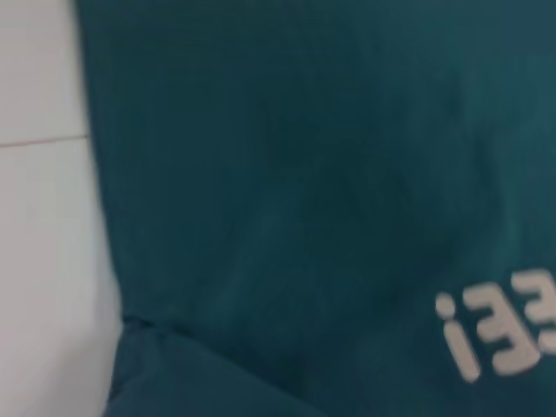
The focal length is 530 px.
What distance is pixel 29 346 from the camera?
263 mm

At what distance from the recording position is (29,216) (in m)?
0.300

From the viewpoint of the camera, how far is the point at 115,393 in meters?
0.260

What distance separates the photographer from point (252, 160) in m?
0.358

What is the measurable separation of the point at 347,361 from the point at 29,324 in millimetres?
166

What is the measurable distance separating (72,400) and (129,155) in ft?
0.490

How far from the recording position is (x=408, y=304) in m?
0.325

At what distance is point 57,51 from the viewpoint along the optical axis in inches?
14.64

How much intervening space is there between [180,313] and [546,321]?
9.20 inches

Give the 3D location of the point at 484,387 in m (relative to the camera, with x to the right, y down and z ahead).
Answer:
(0.122, 0.101, 0.307)

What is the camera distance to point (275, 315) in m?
0.294

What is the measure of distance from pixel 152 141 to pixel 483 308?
0.778 feet

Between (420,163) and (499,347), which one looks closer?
(499,347)

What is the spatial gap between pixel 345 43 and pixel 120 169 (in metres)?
0.235

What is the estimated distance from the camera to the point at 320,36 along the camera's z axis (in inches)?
17.79

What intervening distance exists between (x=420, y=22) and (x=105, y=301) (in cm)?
38.9

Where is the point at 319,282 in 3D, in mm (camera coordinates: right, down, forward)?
(28, 43, 315)

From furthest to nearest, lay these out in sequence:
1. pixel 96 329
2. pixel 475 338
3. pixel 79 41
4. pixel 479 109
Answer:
pixel 479 109
pixel 79 41
pixel 475 338
pixel 96 329

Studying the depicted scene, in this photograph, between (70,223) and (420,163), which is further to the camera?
(420,163)

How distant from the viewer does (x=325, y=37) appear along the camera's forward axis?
453 millimetres

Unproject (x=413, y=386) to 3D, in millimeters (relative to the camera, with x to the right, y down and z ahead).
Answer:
(78, 97, 295)

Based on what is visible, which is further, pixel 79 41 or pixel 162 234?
pixel 79 41

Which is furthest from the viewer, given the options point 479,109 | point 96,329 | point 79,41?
point 479,109
